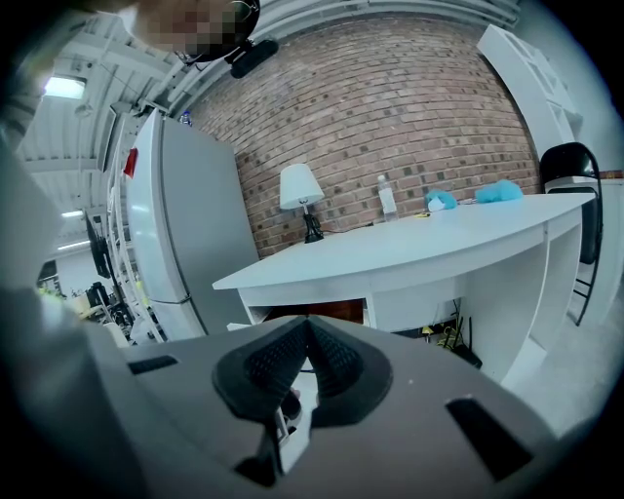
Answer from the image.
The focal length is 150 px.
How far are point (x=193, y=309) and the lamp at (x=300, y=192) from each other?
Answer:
0.616 metres
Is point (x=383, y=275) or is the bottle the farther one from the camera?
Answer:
the bottle
